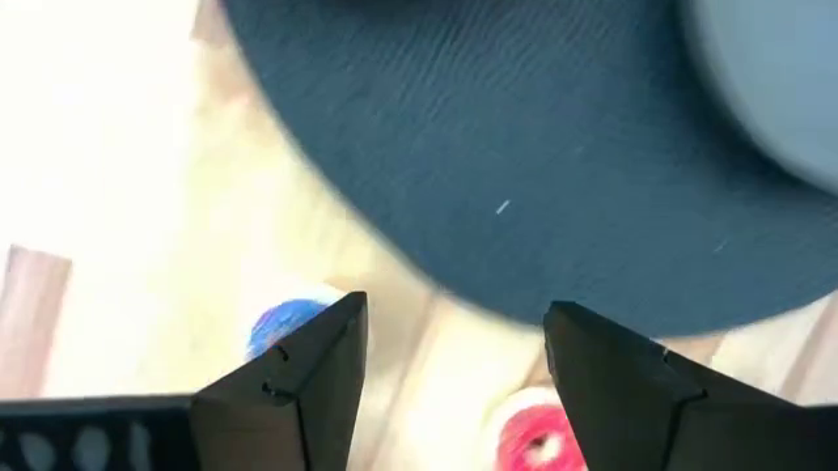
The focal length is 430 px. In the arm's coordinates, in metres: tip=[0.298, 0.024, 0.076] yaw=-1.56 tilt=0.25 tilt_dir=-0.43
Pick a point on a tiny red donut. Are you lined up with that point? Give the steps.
Tiny red donut: at (537, 438)
Going straight down, the gripper lands at: (430, 265)
Gap right in the image ~ 0.048 m
Gap up in the image ~ -0.080 m
Image right, in the arm's axes = (cos(yaw), sin(yaw)) = (cos(-1.56), sin(-1.56)) = (0.011, -1.000)
Image up, in the arm's axes = (-sin(yaw), cos(yaw)) = (1.000, 0.011)
Move = gap right * image right + gap up * image up = 0.048 * (0.011, -1.000) + (-0.080) * (1.000, 0.011) = (-0.079, -0.049) m
Goal = tip + move = (0.298, 0.024) + (-0.079, -0.049) = (0.219, -0.025) m
Length of the move = sqrt((-0.079)**2 + (-0.049)**2) = 0.093 m
Lined up (within 0.02 m)? 0.093 >= 0.02, so no
